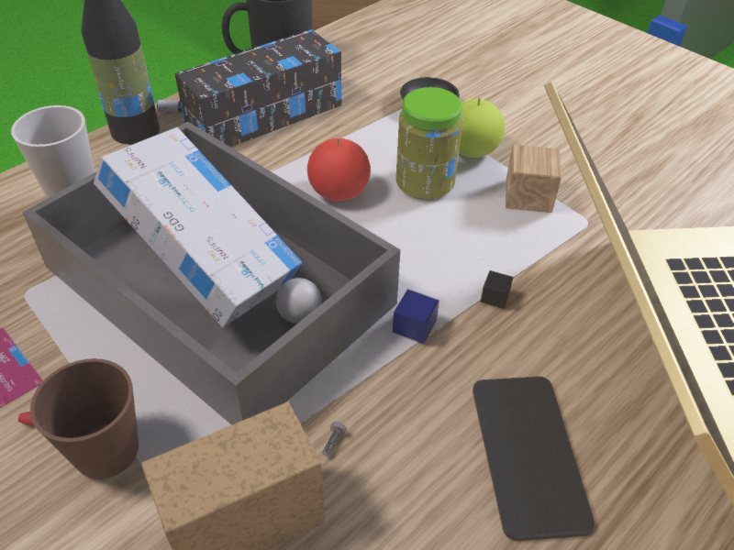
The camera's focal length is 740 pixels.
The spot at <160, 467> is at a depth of 49.9 cm.
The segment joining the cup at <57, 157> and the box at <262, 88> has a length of 25.2 cm.
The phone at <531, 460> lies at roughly 60.1 cm from the camera.
